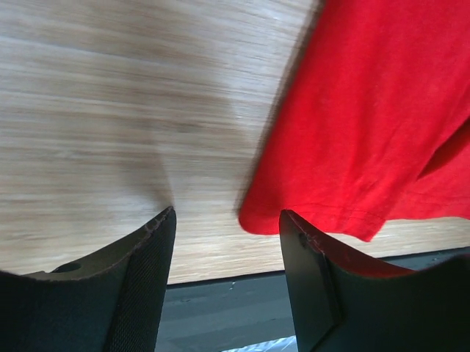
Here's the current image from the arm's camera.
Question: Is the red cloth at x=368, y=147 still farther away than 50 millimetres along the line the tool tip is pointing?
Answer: nope

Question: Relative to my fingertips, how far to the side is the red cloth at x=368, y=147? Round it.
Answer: Close to 3 inches right.

